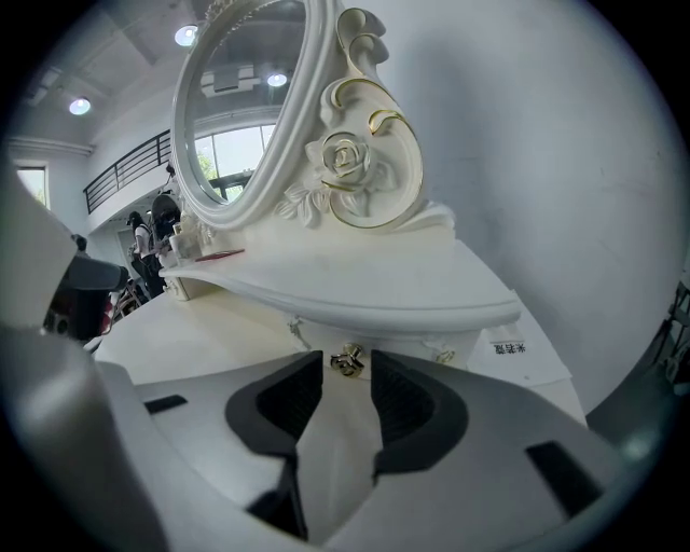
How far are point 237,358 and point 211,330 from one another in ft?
0.329

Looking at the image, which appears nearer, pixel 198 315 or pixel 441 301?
pixel 441 301

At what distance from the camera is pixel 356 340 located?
114 millimetres

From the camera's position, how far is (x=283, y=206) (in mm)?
225

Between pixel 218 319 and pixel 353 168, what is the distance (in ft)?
1.012

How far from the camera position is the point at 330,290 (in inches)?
4.58

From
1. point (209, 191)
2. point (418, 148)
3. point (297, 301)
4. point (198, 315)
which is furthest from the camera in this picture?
point (209, 191)

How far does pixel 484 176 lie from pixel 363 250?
34.4cm

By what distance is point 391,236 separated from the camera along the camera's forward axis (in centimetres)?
17.5

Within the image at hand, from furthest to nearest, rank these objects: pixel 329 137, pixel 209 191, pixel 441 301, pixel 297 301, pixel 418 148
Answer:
pixel 209 191 > pixel 329 137 > pixel 418 148 > pixel 297 301 > pixel 441 301

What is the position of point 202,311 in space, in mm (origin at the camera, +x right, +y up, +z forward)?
(-295, -77, 266)

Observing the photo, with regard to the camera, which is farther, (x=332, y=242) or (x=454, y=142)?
(x=454, y=142)

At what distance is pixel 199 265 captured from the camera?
0.238 metres

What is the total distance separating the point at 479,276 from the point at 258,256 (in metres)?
0.273

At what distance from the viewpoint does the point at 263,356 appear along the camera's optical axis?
0.533 feet

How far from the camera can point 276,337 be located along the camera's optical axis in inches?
7.40

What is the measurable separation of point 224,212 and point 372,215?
289mm

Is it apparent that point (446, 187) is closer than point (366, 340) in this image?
No

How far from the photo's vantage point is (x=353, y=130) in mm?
148

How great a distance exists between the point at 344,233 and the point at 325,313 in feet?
0.433

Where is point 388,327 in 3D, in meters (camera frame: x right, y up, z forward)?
(0.021, -0.026, 0.076)

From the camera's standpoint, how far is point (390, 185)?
0.161 m

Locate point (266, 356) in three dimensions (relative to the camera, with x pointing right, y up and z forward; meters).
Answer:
(-0.089, -0.094, 0.163)
